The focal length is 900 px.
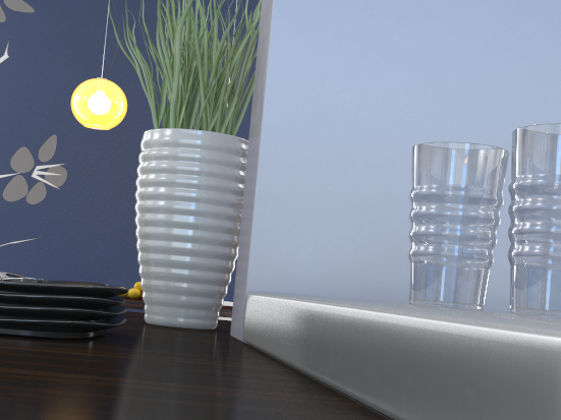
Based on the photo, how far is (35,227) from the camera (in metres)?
7.13

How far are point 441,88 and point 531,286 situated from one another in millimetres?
498

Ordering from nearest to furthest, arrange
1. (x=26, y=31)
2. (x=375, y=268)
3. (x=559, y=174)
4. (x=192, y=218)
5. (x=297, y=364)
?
(x=559, y=174), (x=297, y=364), (x=375, y=268), (x=192, y=218), (x=26, y=31)

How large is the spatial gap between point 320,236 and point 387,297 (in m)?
0.10

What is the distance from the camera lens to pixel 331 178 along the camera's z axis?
1.00 metres

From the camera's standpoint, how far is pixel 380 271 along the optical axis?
3.30ft

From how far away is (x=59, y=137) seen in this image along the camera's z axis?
23.7 ft

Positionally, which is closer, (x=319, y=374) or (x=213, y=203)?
(x=319, y=374)

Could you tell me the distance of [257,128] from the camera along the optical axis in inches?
40.4

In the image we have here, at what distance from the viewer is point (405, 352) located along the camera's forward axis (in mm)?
420

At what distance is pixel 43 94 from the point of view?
722cm

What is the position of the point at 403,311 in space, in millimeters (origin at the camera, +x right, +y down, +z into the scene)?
(59, 49, 437)

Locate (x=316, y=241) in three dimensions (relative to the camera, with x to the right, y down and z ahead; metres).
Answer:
(0.04, 0.04, 1.00)

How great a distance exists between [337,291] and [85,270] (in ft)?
21.0

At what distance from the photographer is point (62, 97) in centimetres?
725

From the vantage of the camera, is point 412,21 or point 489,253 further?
point 412,21

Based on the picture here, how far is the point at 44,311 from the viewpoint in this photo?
0.70m

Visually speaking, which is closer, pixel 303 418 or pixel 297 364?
pixel 303 418

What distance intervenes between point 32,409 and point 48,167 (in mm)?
7070

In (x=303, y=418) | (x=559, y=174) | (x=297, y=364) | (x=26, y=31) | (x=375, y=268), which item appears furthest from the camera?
(x=26, y=31)

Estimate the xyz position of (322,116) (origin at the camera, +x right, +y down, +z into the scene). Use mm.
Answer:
(45, -103, 1009)

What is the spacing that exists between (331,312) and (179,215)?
56 centimetres

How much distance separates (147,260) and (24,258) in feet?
20.6
